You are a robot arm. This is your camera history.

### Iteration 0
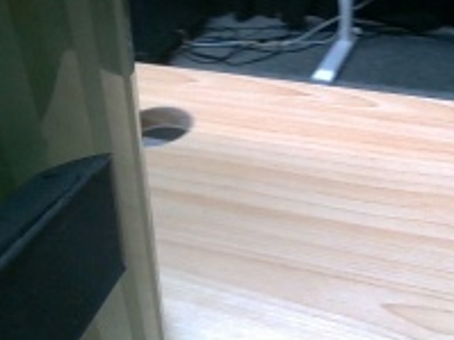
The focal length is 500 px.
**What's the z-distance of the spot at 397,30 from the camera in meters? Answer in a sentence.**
I'd say 1.995 m.

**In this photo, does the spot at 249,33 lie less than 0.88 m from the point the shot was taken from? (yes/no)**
No


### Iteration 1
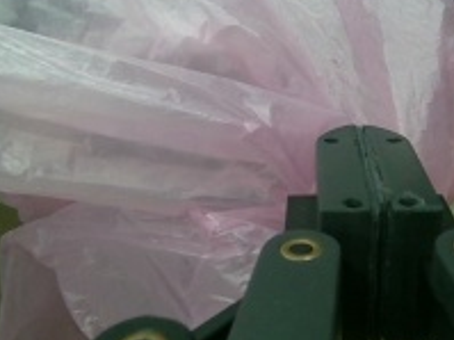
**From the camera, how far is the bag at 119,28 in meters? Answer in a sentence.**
I'd estimate 0.152 m.

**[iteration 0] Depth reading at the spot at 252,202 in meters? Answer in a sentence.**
The camera is 0.277 m from the spot at 252,202.

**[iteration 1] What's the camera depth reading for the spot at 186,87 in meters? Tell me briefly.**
Roughly 0.130 m.

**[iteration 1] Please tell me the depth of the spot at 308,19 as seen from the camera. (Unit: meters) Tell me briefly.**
0.143 m.

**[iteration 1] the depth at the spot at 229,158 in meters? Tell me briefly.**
0.130 m or so.

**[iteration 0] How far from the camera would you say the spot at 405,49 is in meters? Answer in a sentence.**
The spot at 405,49 sits about 1.866 m away.

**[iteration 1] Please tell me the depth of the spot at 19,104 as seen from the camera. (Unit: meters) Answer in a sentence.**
The spot at 19,104 sits about 0.127 m away.

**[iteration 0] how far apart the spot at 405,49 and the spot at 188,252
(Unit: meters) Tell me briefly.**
Around 1.844 m.

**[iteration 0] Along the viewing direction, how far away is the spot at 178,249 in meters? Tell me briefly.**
Roughly 0.255 m from the viewpoint.

